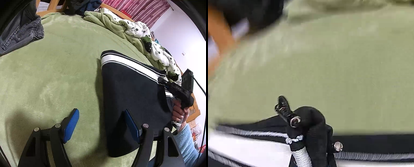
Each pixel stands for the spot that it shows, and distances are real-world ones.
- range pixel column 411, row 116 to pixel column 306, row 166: 156 mm
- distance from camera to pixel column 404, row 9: 440 mm
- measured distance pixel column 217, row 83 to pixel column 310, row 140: 530 mm
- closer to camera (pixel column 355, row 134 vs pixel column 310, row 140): pixel column 310, row 140
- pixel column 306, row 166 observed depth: 85 mm
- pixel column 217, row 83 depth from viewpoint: 514 mm
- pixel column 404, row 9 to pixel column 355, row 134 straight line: 468 mm
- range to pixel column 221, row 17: 705 mm
